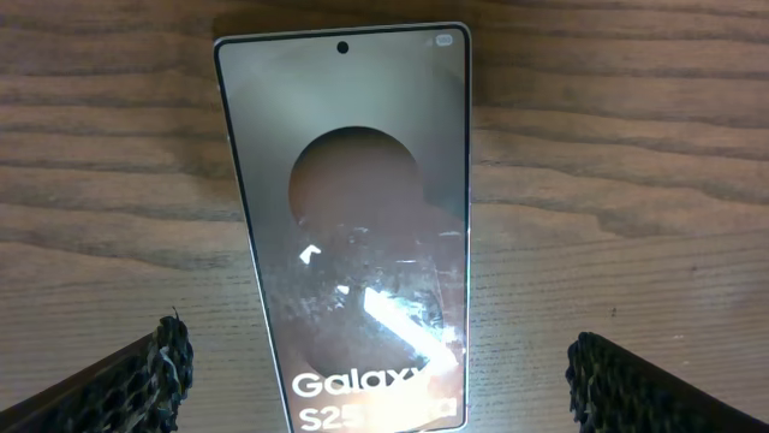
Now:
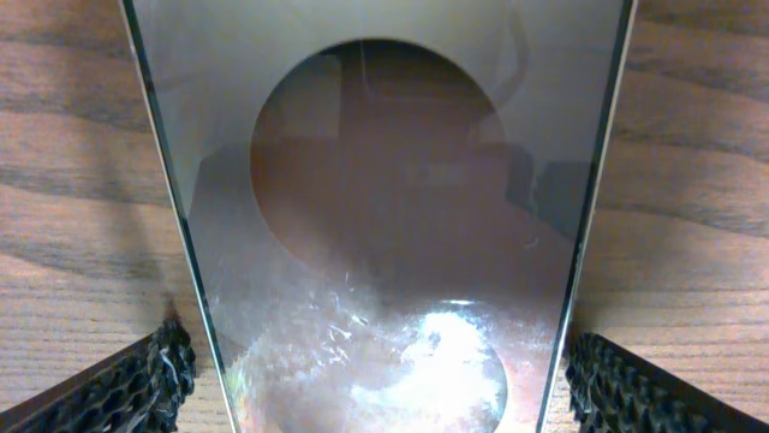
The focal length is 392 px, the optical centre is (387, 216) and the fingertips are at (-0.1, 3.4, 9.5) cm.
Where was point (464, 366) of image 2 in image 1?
[414, 302]
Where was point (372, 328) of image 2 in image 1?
[359, 282]
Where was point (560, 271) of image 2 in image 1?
[461, 238]
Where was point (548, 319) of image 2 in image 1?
[458, 267]
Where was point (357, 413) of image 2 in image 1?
[354, 341]
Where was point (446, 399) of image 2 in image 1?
[405, 327]
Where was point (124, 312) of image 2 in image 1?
[202, 291]
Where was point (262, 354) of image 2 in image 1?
[292, 309]
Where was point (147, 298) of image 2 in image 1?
[218, 281]
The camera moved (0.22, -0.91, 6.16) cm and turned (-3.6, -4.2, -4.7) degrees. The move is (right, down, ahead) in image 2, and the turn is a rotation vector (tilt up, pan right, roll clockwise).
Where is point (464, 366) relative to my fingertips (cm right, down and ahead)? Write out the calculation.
Same point in image 1: (414, 302)
Lens distortion: small
Without the rotation = (414, 302) rotated by (3.6, 4.2, 4.7) degrees = (436, 280)
Disparity in y = 280 - 366 = -86 px
Pixels from centre = 280 - 216 = 64 px
Depth = (focal length × move down - pixels from centre × move ahead) / disparity = (392 × (-0.91) - 64 × 6.16) / (-86) = (-356.72 - 394.24) / (-86) = -750.96 / (-86) = 8.7 cm
Right of the camera = (x - centre x) × depth / focal length = (464 - 387) × 8.7 / 392 = 1.7 cm
Down from the camera = (y - centre y) × depth / focal length = (366 - 216) × 8.7 / 392 = 3.3 cm
From the fingertips = (right, down, depth) - fingertips = (1.7, 3.3, 8.7) - (-0.1, 3.4, 9.5) = (1.8, -0.1, -0.8) cm
Between the fingers? yes
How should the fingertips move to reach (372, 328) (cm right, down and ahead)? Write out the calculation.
Same point in image 1: (359, 282)
Lens distortion: small
Without the rotation = (359, 282) rotated by (3.6, 4.2, 4.7) degrees = (384, 255)
Disparity in y = 255 - 328 = -73 px
Pixels from centre = 255 - 216 = 39 px
Depth = (focal length × move down - pixels from centre × move ahead) / disparity = (392 × (-0.91) - 39 × 6.16) / (-73) = (-356.72 - 240.24) / (-73) = -596.96 / (-73) = 8.2 cm
Right of the camera = (x - centre x) × depth / focal length = (372 - 387) × 8.2 / 392 = -0.3 cm
Down from the camera = (y - centre y) × depth / focal length = (328 - 216) × 8.2 / 392 = 2.3 cm
From the fingertips = (right, down, depth) - fingertips = (-0.3, 2.3, 8.2) - (-0.1, 3.4, 9.5) = (-0.2, -1.1, -1.3) cm
Between the fingers? maybe
